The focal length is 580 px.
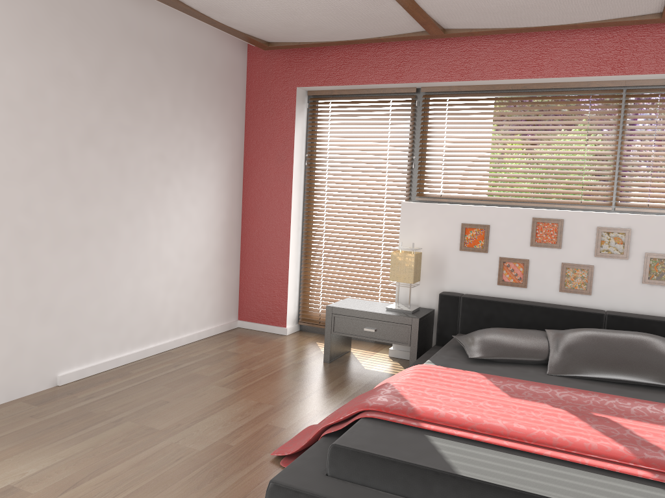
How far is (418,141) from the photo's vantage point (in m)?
4.58

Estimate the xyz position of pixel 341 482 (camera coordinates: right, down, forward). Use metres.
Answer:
(0.03, 0.85, 2.10)

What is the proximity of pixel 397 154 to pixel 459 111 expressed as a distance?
1.91ft

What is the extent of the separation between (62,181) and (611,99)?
3646 millimetres

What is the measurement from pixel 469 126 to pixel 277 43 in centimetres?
162

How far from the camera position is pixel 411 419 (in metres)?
2.36

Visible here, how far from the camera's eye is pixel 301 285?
508 centimetres

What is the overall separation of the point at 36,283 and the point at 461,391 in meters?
2.41

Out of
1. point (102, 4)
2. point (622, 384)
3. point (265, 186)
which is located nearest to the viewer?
point (622, 384)

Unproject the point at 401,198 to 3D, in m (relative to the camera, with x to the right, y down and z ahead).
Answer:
(0.56, -0.41, 4.64)

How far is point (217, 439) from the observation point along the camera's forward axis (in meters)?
2.84

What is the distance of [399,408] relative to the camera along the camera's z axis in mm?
2414

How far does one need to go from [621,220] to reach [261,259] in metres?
2.83

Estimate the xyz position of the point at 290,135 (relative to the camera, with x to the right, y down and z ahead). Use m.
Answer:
(-0.35, -0.96, 4.83)

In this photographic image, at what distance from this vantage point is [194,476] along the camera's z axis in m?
2.47

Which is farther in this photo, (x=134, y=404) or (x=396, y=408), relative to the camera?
(x=134, y=404)

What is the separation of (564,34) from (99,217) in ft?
10.8

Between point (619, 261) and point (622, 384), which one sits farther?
point (619, 261)

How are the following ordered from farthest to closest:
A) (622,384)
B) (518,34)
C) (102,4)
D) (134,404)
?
(518,34)
(102,4)
(134,404)
(622,384)

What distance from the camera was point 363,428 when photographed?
2.29 m

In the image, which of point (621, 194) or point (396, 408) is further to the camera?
point (621, 194)

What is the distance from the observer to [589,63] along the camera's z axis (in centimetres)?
384

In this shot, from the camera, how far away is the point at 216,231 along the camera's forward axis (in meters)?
4.78
